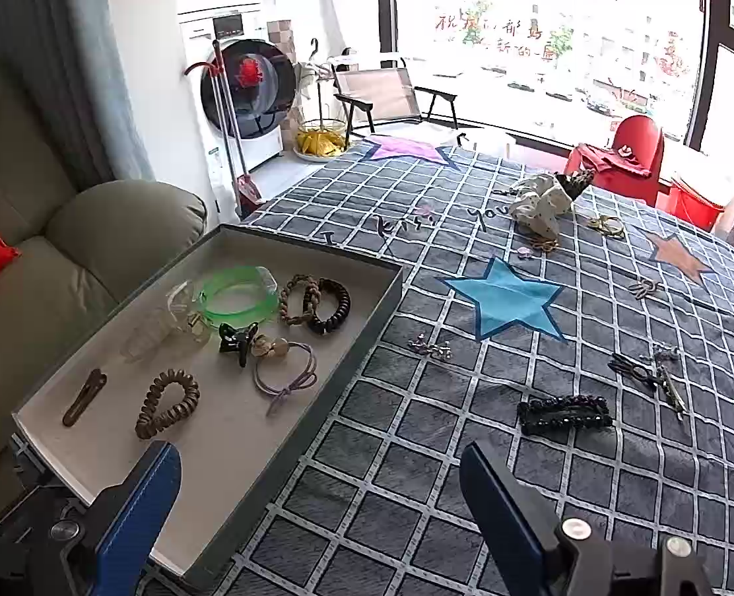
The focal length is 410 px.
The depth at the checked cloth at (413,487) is 9.3 in.
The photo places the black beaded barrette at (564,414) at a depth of 10.6 in.
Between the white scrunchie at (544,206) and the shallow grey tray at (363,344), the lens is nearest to the shallow grey tray.
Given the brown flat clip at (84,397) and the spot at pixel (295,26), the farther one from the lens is the spot at pixel (295,26).
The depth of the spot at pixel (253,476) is 9.3 in.
